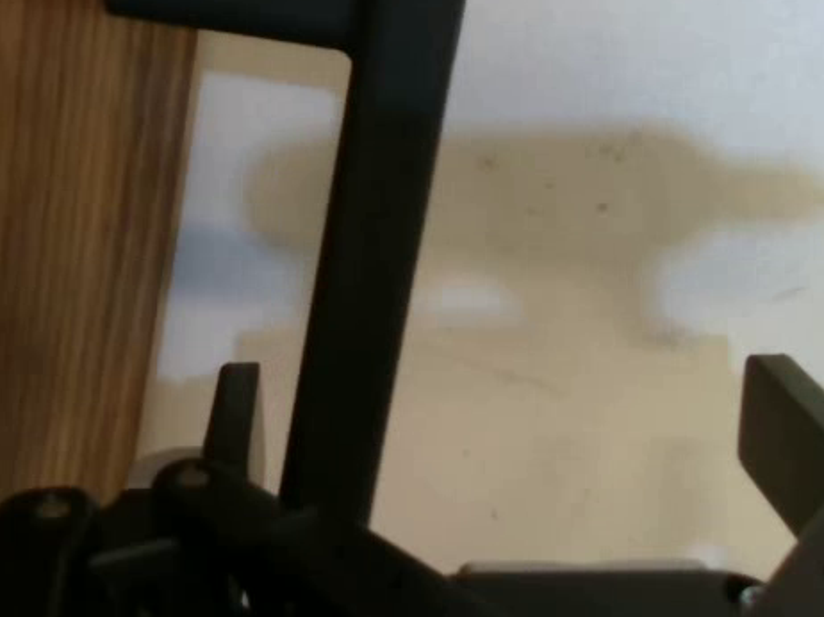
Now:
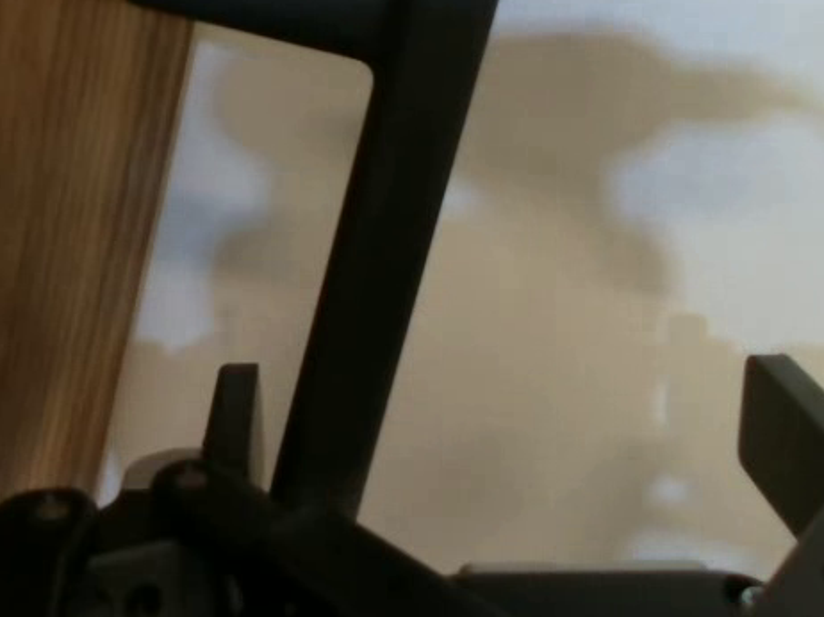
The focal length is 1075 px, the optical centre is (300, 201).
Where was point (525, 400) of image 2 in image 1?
out of view
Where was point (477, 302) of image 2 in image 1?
out of view
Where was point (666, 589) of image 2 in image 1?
on the gripper
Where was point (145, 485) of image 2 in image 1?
on the gripper
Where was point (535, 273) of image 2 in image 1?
out of view
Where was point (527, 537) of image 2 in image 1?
out of view
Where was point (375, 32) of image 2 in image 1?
moved
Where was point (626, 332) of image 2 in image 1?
out of view
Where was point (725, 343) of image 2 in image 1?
out of view
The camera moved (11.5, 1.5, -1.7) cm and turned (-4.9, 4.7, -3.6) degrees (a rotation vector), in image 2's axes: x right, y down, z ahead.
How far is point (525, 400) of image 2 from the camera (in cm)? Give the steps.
Match in image 1: out of view, so can't triangulate
Depth by eye ~ 23.7 cm
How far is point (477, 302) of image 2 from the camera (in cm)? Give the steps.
Match in image 1: out of view, so can't triangulate
Depth by eye ~ 23.6 cm
